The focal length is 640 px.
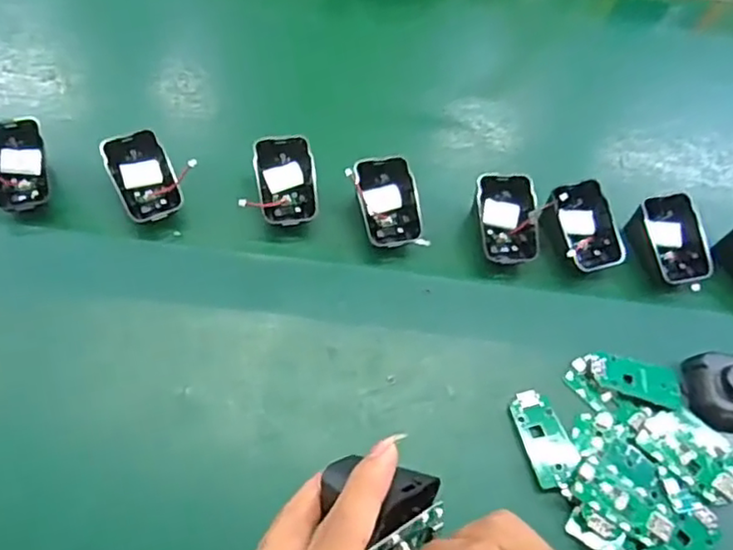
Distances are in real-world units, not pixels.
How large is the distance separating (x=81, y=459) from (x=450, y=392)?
24.6 cm

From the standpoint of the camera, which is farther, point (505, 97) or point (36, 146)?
point (505, 97)

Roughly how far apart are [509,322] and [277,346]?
173 millimetres

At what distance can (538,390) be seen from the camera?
0.452 m

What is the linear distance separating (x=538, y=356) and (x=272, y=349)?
190mm

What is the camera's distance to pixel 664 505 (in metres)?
0.419

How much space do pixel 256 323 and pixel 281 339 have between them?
0.021 metres

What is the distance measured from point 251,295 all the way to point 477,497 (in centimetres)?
20.5

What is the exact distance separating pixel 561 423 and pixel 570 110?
1.814 ft

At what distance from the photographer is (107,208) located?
0.498 m

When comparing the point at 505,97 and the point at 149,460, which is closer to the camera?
the point at 149,460

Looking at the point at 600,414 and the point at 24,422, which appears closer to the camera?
the point at 24,422

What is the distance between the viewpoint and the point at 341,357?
445 mm

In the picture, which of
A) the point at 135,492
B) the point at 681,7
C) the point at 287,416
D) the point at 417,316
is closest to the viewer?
the point at 135,492

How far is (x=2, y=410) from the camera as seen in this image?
386 millimetres

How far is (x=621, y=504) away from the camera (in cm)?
41.0

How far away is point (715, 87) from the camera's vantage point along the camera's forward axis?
0.834m

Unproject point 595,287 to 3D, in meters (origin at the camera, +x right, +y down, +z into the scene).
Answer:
(0.178, 0.012, 0.522)

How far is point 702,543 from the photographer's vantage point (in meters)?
0.418

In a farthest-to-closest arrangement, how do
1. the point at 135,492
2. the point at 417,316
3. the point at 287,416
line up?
1. the point at 417,316
2. the point at 287,416
3. the point at 135,492

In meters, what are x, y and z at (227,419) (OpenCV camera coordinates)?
(-0.093, 0.097, 0.412)

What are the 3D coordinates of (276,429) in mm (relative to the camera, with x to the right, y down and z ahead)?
(-61, 103, 416)

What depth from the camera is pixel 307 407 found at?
42.7 centimetres
